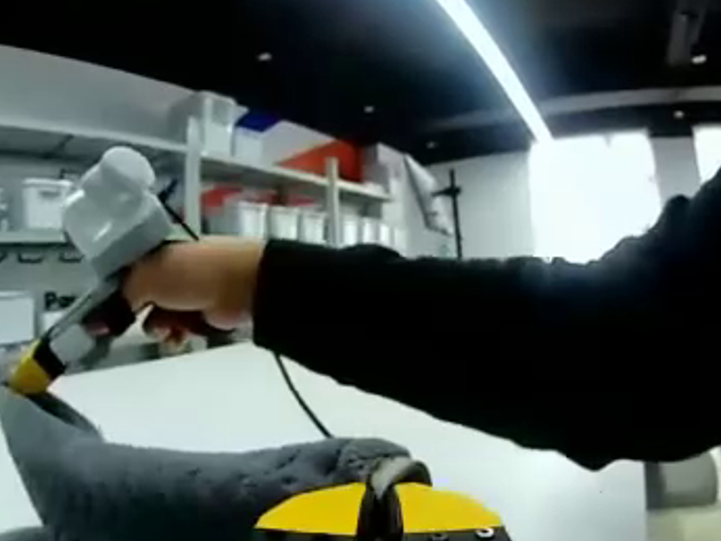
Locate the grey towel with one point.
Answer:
[147, 500]

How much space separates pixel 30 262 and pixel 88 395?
193.7 centimetres

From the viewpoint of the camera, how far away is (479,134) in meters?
5.320

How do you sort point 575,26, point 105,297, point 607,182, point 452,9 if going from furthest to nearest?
point 607,182 > point 575,26 > point 452,9 > point 105,297

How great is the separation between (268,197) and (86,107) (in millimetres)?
1786

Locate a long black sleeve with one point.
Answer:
(575, 322)

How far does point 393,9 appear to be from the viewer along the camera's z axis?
2782 millimetres

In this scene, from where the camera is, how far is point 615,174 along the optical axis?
4.787 metres

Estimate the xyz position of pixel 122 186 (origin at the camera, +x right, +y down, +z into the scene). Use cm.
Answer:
(-15.8, -5.7, 26.2)

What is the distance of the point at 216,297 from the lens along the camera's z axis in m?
0.276

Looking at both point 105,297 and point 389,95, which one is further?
point 389,95

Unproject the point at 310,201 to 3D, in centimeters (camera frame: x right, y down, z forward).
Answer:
(-47.9, -65.8, 418.6)

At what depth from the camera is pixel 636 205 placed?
4.629 m

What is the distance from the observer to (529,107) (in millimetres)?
4138

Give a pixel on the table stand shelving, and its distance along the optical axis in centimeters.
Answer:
(11, 237), 155.6 centimeters

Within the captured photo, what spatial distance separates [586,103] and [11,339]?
5472 mm

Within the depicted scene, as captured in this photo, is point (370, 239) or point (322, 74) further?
point (370, 239)

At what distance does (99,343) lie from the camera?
0.932 ft

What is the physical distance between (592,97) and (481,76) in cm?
150.1

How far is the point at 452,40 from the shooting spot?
3.204 metres
